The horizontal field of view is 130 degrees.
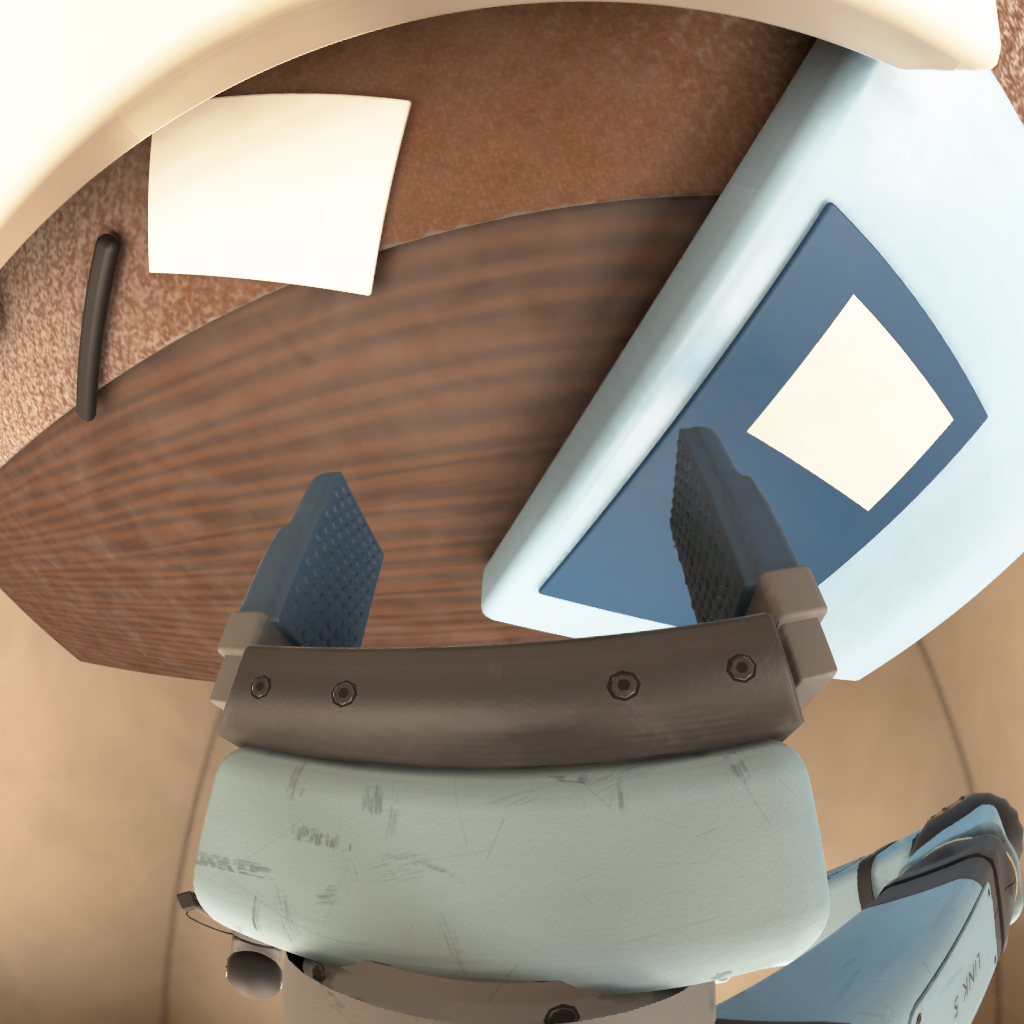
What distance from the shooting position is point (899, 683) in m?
1.389

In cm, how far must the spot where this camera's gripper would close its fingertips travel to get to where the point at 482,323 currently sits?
11.1

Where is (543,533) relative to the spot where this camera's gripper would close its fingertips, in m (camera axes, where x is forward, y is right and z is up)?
(0.099, 0.016, -0.015)

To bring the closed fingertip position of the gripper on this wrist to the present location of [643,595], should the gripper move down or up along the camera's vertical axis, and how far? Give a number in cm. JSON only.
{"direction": "down", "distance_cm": 5.4}

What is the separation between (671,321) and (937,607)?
1.416 ft

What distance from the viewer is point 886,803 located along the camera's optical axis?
1.068 m

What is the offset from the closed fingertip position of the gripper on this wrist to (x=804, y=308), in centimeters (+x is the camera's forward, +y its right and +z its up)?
(0.0, 10.9, 7.2)

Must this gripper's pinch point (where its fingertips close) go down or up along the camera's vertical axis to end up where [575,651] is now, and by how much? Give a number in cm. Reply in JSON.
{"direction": "down", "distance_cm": 2.5}

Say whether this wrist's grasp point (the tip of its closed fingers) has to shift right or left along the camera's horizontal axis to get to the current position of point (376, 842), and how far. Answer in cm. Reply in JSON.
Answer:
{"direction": "left", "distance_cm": 1.8}

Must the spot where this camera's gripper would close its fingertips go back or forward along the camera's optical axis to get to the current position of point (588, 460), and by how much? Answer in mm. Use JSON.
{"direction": "forward", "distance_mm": 67}

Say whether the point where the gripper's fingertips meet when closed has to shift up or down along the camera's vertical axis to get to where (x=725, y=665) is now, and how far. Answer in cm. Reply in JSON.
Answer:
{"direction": "down", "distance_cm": 2.6}

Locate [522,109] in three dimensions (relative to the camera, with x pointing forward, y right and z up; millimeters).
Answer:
(125, 4, 155)

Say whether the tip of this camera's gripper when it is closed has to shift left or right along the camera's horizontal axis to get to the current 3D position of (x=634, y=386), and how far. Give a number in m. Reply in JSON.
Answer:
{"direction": "right", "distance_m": 0.050}

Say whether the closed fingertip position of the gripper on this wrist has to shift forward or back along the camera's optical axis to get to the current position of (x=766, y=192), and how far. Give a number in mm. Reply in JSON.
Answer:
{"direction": "back", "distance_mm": 21}

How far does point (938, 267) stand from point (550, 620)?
0.292 metres

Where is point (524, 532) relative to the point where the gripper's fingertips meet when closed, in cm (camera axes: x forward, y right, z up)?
(11.7, 0.7, -1.5)

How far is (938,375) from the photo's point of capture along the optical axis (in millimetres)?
140

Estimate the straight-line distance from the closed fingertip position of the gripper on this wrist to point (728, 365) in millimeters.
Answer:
100

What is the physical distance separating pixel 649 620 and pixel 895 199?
10.57 inches

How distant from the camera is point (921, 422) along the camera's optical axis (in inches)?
6.28
